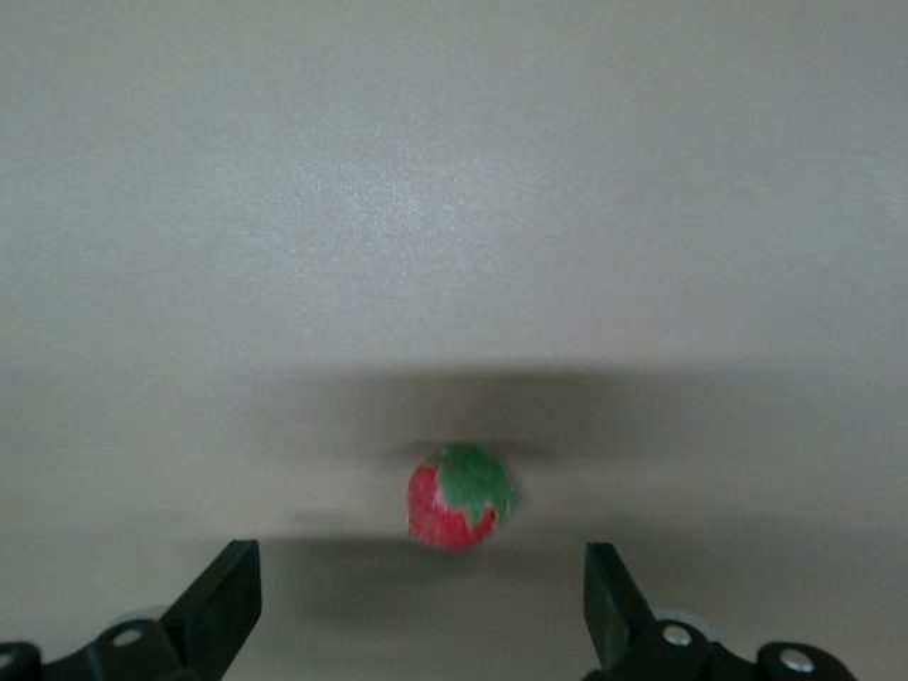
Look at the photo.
Right now, the strawberry near column 461, row 495 is 2.3 centimetres from the gripper tips.
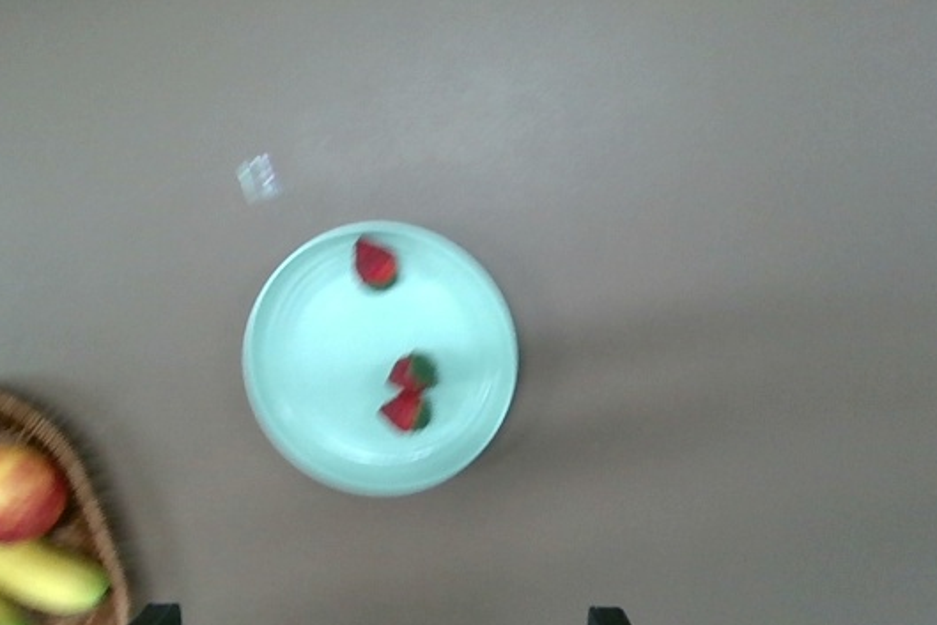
Right now, the plate near column 325, row 337 is 36.5 centimetres from the gripper tips.
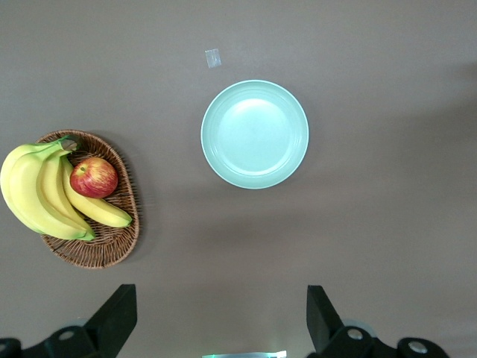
Right now, the red apple near column 93, row 179 is 42.6 centimetres from the gripper tips.
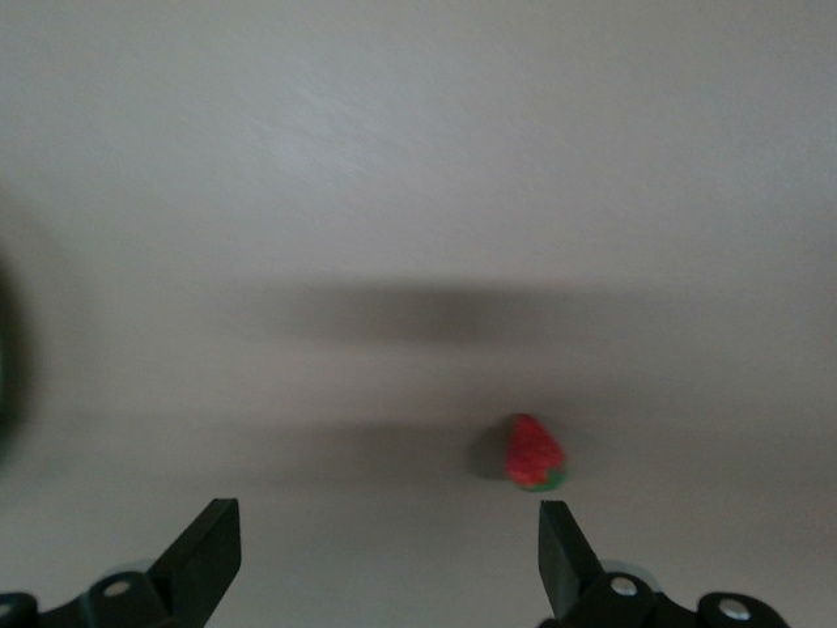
Right now, the red strawberry near column 532, row 457 is 11.3 centimetres from the gripper tips.
